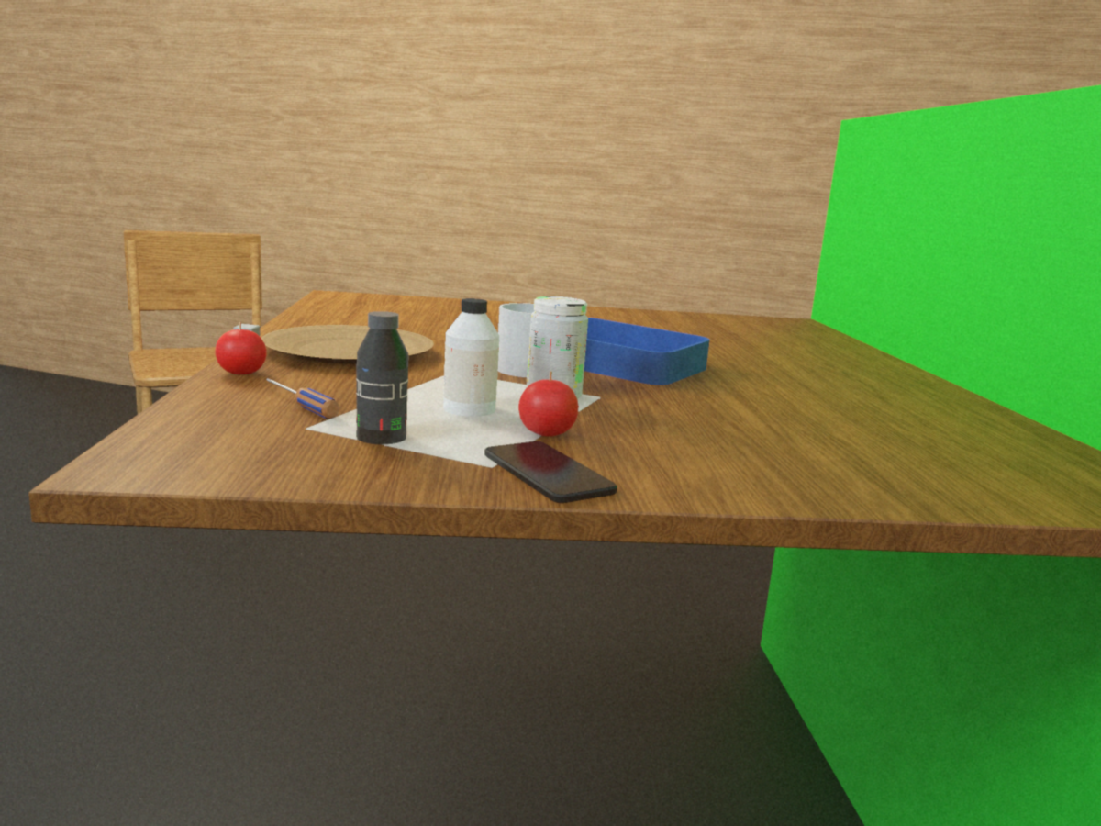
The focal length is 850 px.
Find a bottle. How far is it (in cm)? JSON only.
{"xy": [471, 362], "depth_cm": 95.9}
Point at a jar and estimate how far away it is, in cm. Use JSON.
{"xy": [558, 341], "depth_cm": 103.1}
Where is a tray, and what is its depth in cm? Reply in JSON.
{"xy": [639, 359], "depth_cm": 119.3}
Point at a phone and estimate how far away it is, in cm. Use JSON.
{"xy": [550, 472], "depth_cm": 78.8}
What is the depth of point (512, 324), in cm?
116.9
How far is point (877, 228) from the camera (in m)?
1.627
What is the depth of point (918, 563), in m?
1.423
